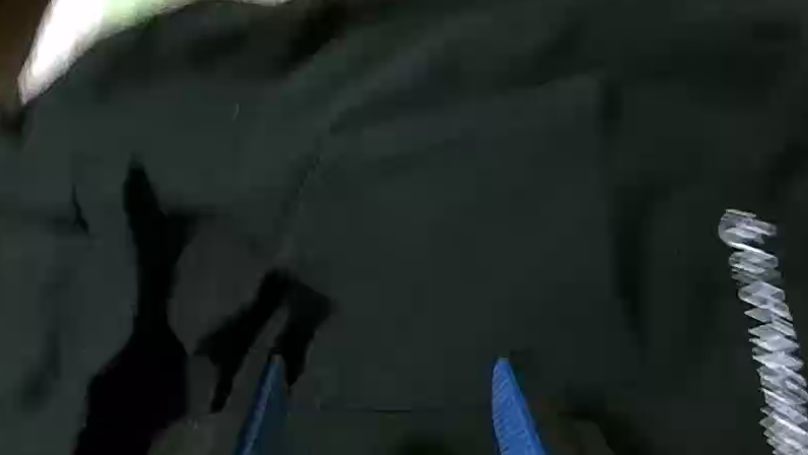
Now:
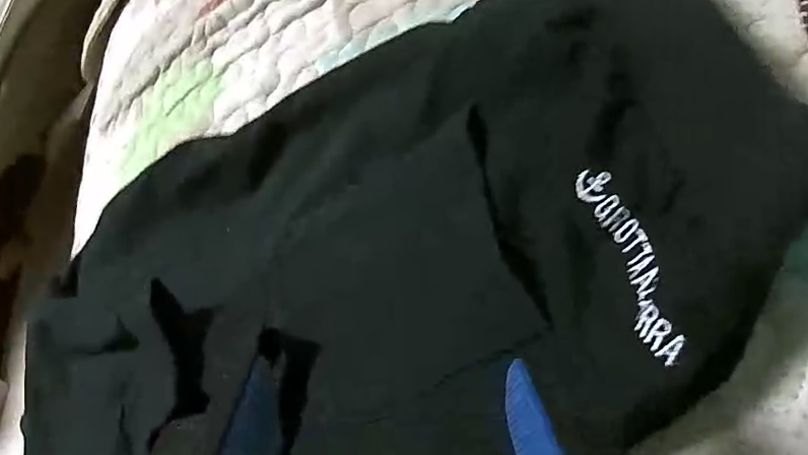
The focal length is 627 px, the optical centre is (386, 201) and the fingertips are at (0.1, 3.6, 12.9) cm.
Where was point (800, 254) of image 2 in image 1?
out of view
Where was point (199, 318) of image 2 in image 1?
[180, 223]
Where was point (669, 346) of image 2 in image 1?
out of view
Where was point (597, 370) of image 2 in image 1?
[698, 449]
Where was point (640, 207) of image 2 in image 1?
[798, 279]
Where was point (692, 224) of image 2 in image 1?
out of view
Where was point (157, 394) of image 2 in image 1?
[109, 310]
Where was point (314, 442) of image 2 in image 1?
[304, 427]
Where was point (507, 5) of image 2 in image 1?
out of view
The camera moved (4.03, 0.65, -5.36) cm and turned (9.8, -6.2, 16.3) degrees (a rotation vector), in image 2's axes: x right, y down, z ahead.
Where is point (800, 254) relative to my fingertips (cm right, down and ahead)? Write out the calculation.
In image 1: out of view, so can't triangulate
Estimated depth ≈ 15.5 cm
Right of the camera ≈ 12.2 cm
Down from the camera ≈ 1.6 cm
Offset = (right, down, depth) − fingertips = (12.2, 1.6, 15.5) − (0.1, 3.6, 12.9) = (12.1, -2.0, 2.6) cm
Between the fingers? no
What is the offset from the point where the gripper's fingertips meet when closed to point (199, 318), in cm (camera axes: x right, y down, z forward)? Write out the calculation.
In image 1: (180, 223)
Lens distortion: small
Corrected for the turn = (180, 223) rotated by (-9.8, 6.2, -16.3) degrees = (277, 377)
Shift in x = 277 − 199 = 78 px
Pixels from centre = 277 − 386 = -109 px
Depth = (focal length × move right − pixels from centre × move ahead) / shift = (627 × 4.03 − (-109) × (-5.36)) / 78 = (2526.81 − 584.24) / 78 = 1942.57 / 78 = 24.9 cm
Right of the camera ≈ -7.8 cm
Down from the camera ≈ 4.9 cm
Offset = (right, down, depth) − fingertips = (-7.8, 4.9, 24.9) − (0.1, 3.6, 12.9) = (-7.9, 1.3, 12.0) cm
Between the fingers? no
